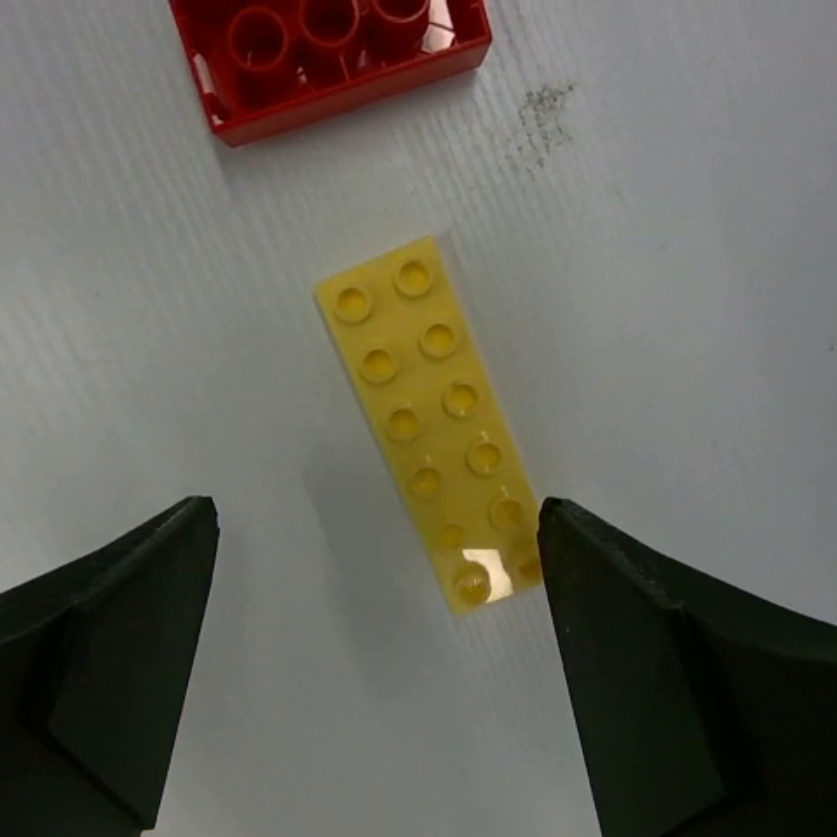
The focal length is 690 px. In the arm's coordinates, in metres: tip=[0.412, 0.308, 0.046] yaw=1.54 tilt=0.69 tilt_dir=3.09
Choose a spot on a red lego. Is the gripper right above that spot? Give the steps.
Red lego: at (328, 53)
Where the gripper would land: (374, 470)
Offset right in the picture ≈ -0.009 m
Offset up in the picture ≈ 0.098 m
Picture right, in the arm's axes = (cos(yaw), sin(yaw)) = (cos(1.54), sin(1.54)) = (0.031, 1.000)
Picture up, in the arm's axes = (-sin(yaw), cos(yaw)) = (-1.000, 0.031)
Move = offset right × picture right + offset up × picture up = -0.009 × (0.031, 1.000) + 0.098 × (-1.000, 0.031) = (-0.098, -0.006) m
New position = tip + move = (0.412, 0.308) + (-0.098, -0.006) = (0.314, 0.302) m
Distance to move = √((-0.098)² + (-0.006)²) = 0.098 m
Lined up (within 0.02 m)? 0.098 ≥ 0.02, so no
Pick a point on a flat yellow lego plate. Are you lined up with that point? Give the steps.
Flat yellow lego plate: at (436, 424)
Where the gripper would land: (374, 470)
Offset right in the picture ≈ 0.016 m
Offset up in the picture ≈ 0.013 m
Picture right, in the arm's axes = (cos(yaw), sin(yaw)) = (cos(1.54), sin(1.54)) = (0.031, 1.000)
Picture up, in the arm's axes = (-sin(yaw), cos(yaw)) = (-1.000, 0.031)
Move = offset right × picture right + offset up × picture up = 0.016 × (0.031, 1.000) + 0.013 × (-1.000, 0.031) = (-0.013, 0.016) m
New position = tip + move = (0.412, 0.308) + (-0.013, 0.016) = (0.399, 0.324) m
Distance to move = √((-0.013)² + 0.016²) = 0.021 m
Lined up (within 0.02 m)? 0.021 ≥ 0.02, so no
